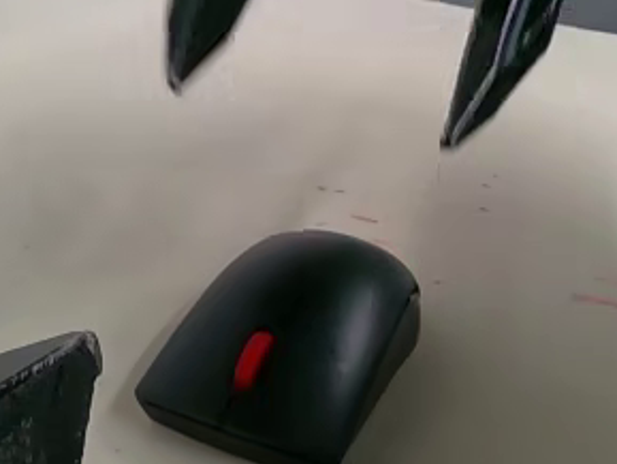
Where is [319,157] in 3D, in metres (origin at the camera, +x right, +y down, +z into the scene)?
(0.005, -0.036, 0.416)

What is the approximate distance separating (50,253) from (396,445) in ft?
0.480

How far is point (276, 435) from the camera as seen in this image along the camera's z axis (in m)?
0.215

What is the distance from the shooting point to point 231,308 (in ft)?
0.804

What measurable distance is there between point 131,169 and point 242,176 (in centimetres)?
4.9

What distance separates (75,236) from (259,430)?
134mm

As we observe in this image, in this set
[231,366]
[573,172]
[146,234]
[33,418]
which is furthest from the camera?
[573,172]

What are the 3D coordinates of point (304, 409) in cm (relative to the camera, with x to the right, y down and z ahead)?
(-0.1, 4.7, 22.0)

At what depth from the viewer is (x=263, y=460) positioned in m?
0.218

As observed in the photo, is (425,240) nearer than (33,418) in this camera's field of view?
No

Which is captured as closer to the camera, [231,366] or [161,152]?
[231,366]

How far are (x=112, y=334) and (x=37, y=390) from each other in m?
0.185

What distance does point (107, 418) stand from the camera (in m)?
0.227

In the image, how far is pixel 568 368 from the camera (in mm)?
278

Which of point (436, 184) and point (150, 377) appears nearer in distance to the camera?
point (150, 377)

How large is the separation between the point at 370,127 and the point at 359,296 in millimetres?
227

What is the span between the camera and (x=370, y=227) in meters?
0.355

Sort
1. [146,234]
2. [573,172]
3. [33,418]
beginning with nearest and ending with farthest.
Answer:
[33,418]
[146,234]
[573,172]

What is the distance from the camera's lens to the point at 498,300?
12.38 inches

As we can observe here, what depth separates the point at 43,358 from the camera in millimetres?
86

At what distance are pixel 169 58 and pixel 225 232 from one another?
111 mm

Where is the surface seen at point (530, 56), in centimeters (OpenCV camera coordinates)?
(5.6, -4.4, 21.6)

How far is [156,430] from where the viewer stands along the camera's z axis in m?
0.226
